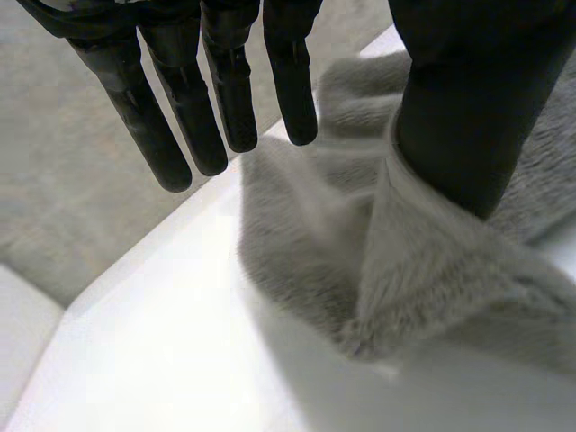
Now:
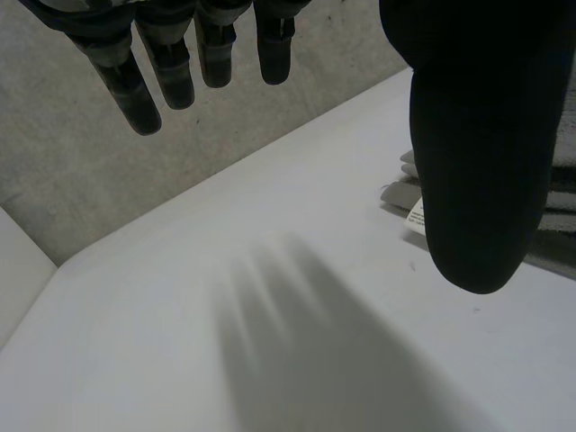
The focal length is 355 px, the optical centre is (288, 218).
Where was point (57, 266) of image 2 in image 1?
[64, 308]
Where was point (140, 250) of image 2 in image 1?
[142, 275]
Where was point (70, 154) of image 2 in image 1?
[55, 191]
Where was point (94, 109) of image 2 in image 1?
[69, 140]
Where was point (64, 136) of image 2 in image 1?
[44, 174]
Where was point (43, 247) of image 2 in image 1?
[47, 292]
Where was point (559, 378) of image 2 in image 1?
out of view
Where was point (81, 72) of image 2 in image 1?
[48, 105]
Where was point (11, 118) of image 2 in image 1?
out of view
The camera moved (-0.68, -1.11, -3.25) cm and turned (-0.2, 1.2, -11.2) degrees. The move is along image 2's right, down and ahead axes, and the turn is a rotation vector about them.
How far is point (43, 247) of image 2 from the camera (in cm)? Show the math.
Same point in image 1: (47, 292)
Lens distortion: small
Corrected for the turn = (47, 292) rotated by (0.2, -1.2, 11.2) degrees = (26, 242)
Shift in x = 26 - 43 = -17 px
Pixels from centre = 26 - 288 = -262 px
Depth = (focal length * move right - pixels from centre * move ahead) / shift = (355 * (-0.68) - (-262) * (-3.25)) / (-17) = (-241.4 - 851.5) / (-17) = -1092.9 / (-17) = 64.3 cm
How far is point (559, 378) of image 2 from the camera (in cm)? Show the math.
Same point in image 1: out of view, so can't triangulate
Estimated depth ~ 13.4 cm
